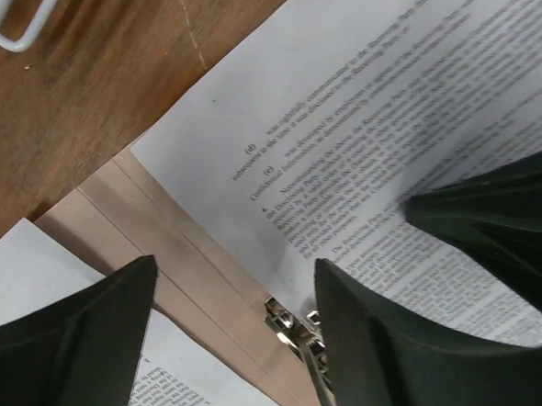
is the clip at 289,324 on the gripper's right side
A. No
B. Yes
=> B.
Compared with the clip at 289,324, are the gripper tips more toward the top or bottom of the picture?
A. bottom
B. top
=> B.
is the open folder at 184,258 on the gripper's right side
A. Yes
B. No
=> B.
